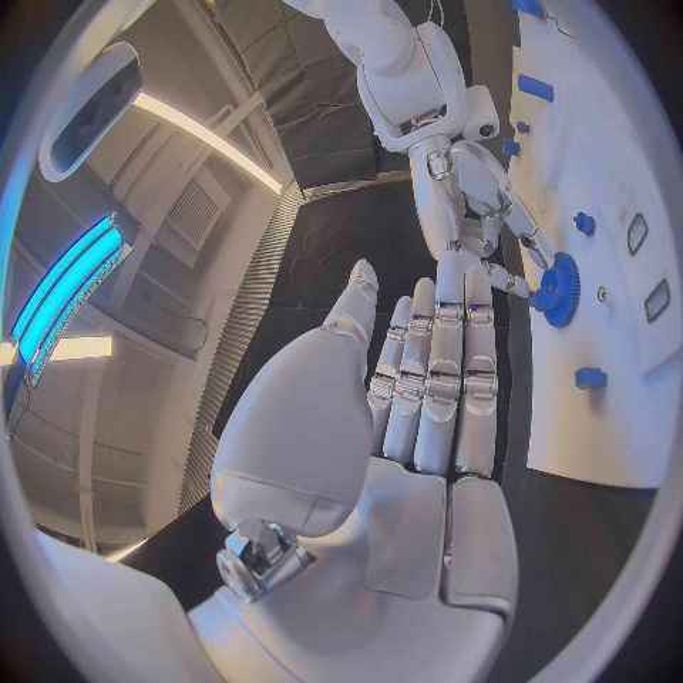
Q: What's the z-distance of the surface at 273,235 from the camera in m? Digits only.
A: 1.54
Q: Let me check the distance from the surface at 394,252 to the surface at 241,322. Answer in m. Digits only.
A: 1.27
Q: In this picture, how far from the camera is the surface at 394,252 in m? Digits only.
A: 0.91
Q: what's the real distance the surface at 327,214 to the surface at 346,189
Answer in m. Digits only.
A: 0.21
